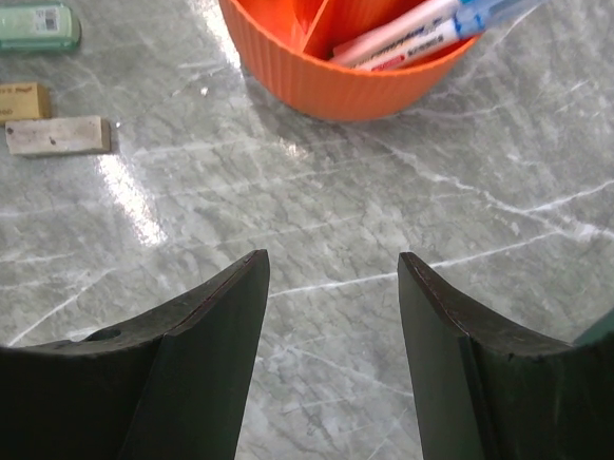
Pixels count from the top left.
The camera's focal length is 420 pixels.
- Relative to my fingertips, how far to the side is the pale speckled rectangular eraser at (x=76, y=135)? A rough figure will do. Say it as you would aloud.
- Sixteen centimetres to the left.
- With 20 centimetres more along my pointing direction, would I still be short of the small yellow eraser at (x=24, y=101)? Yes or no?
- No.
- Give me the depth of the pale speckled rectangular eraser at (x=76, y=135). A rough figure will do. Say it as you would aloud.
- Twenty-five centimetres.
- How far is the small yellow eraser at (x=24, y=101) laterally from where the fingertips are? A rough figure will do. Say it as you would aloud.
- Nineteen centimetres to the left.
